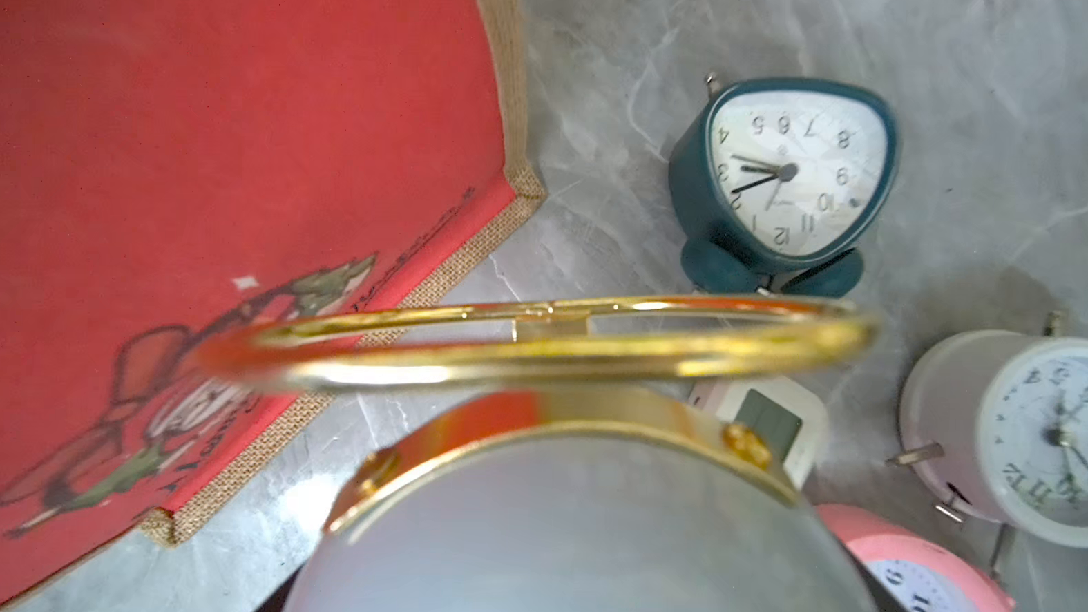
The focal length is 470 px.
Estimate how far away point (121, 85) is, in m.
0.06
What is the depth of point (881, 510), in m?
0.24
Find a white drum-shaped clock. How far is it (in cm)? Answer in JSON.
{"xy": [1042, 432], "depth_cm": 20.4}
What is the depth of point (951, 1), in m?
0.27
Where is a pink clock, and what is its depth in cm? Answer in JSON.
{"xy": [955, 601], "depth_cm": 20.2}
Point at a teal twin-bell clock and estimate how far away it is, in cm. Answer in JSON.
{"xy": [784, 158], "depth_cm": 21.0}
